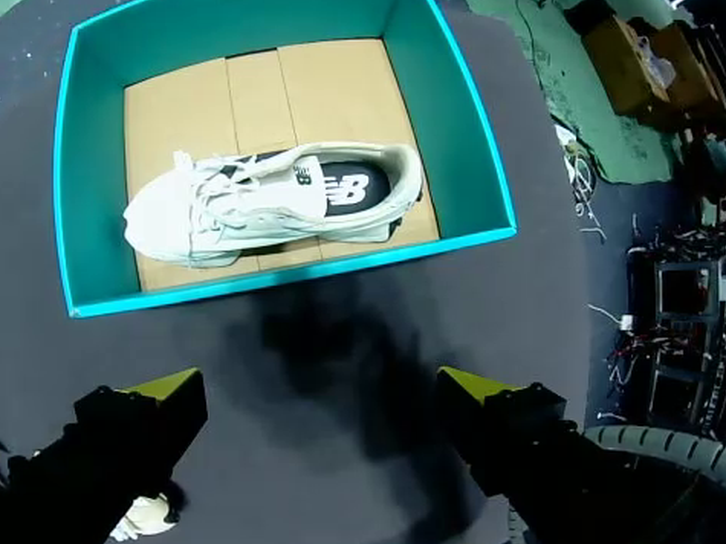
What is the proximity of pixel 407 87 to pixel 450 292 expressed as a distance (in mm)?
255

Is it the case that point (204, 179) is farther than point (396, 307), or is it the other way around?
point (396, 307)

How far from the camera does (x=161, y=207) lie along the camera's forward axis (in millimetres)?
250

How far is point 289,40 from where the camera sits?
32.2cm

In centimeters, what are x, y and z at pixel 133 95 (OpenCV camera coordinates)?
(-28.4, -22.6, 29.0)

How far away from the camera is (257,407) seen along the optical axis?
1.114 feet

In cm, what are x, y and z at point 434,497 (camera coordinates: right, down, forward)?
(12.0, 33.7, 39.4)

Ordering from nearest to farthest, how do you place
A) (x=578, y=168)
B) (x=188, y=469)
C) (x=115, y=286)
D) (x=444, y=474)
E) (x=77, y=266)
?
(x=77, y=266) → (x=115, y=286) → (x=188, y=469) → (x=444, y=474) → (x=578, y=168)

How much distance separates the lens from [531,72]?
43.0cm

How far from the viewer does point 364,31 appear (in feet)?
1.111

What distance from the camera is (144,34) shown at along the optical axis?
216mm

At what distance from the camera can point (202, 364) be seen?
0.325m

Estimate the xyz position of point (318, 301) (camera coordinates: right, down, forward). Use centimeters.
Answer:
(-4.8, 3.3, 35.4)

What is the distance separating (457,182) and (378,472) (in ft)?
1.208

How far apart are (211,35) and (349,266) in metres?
0.312

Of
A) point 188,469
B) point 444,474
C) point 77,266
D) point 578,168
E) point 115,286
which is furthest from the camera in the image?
point 578,168

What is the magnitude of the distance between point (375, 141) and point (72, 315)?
1.166 ft

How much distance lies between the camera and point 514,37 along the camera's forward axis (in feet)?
1.397

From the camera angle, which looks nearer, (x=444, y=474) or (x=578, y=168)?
(x=444, y=474)

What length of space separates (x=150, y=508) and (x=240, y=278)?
0.337 meters

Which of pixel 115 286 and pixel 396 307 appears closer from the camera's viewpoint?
pixel 115 286

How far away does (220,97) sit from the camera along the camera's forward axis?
31.7 cm

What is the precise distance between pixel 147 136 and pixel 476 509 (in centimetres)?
73.0
